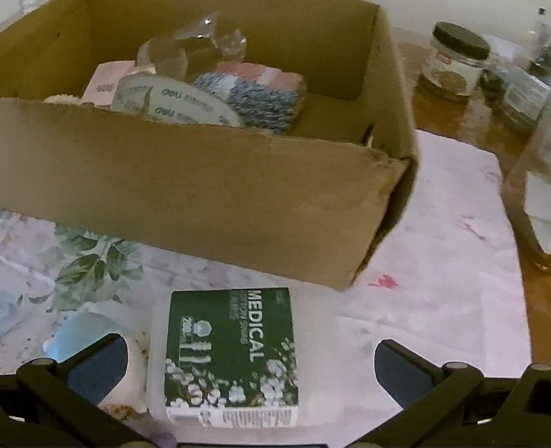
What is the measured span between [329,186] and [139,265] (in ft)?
0.419

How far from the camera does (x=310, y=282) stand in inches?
8.96

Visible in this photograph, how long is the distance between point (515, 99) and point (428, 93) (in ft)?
0.359

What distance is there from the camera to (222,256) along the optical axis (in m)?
0.224

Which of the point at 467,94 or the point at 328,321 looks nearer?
the point at 328,321

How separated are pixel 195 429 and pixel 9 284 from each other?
0.497 ft

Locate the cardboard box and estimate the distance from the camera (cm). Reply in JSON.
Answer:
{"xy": [182, 184], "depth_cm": 17.7}

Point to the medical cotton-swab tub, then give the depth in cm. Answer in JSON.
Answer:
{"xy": [231, 359], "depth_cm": 15.2}

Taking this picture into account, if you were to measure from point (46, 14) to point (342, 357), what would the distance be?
35.6 centimetres

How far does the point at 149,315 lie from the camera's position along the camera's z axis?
0.666 feet

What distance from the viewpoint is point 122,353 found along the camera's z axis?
0.119m

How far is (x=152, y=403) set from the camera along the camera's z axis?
14.0 cm

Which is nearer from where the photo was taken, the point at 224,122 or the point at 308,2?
the point at 224,122

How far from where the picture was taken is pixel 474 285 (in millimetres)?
239

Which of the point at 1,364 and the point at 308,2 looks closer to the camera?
the point at 1,364

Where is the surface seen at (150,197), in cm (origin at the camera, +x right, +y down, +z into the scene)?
(-6.4, -1.4, 19.0)

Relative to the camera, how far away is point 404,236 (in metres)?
0.259

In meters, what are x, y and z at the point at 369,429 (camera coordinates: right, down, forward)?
(0.049, 0.104, 0.173)

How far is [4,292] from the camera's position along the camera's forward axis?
19.8 centimetres

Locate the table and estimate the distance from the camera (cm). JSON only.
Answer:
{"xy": [436, 288], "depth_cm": 23.4}
